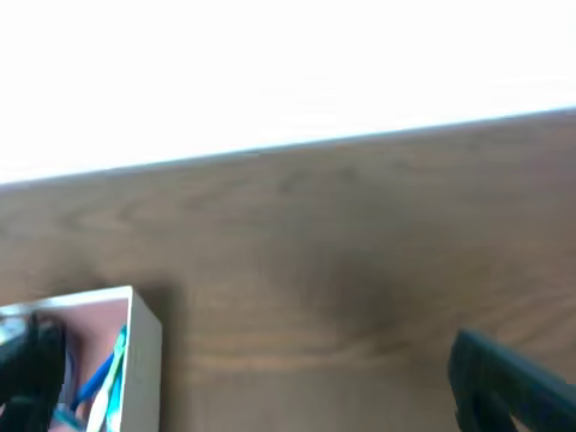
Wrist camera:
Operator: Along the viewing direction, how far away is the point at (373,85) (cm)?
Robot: about 54.9 centimetres
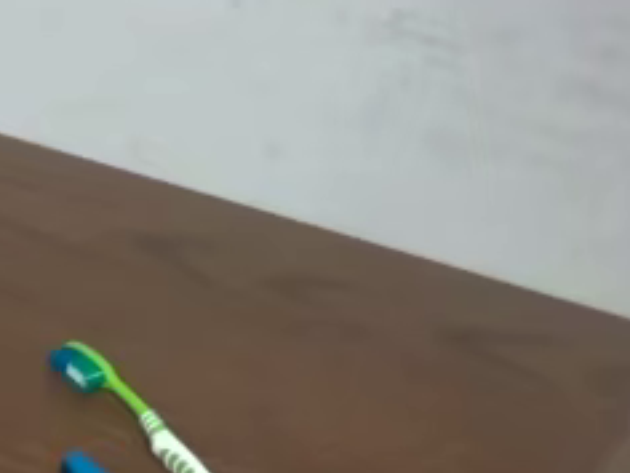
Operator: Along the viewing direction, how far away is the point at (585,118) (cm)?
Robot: about 61.0 centimetres
